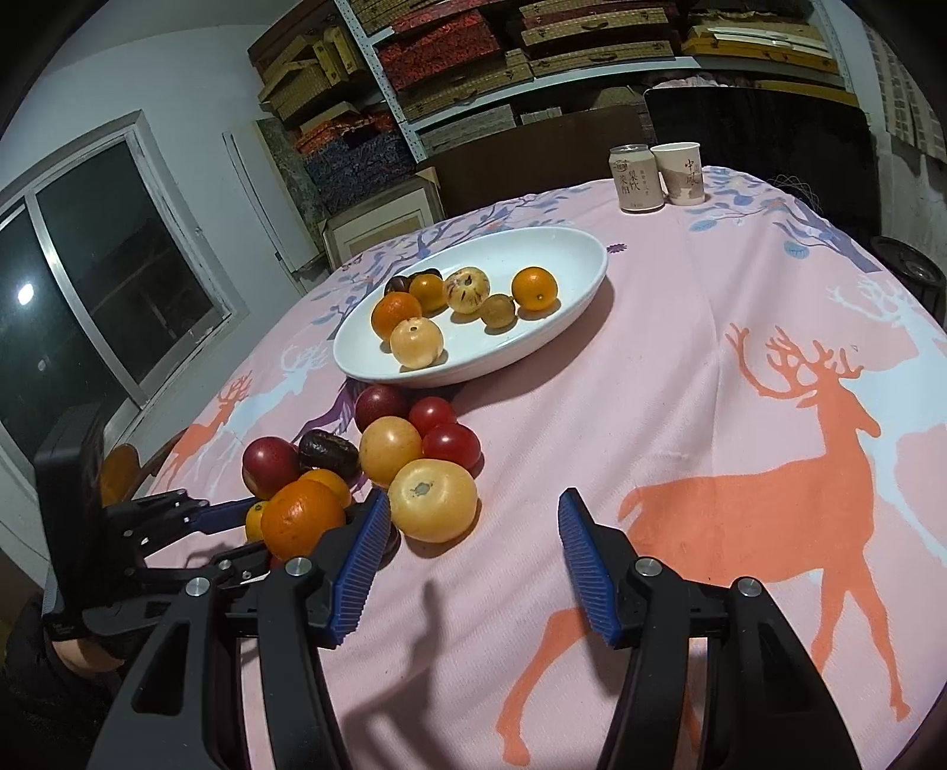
Question: Ignore everything else; how wide is the orange-yellow fruit at pixel (534, 284) in millimetres?
Answer: 35

Question: Does the paper cup or the orange-yellow fruit at pixel (534, 284) sit farther from the camera?
Answer: paper cup

Question: How far back from the lens is the can at pixel (633, 164) in millimetres?
Answer: 357

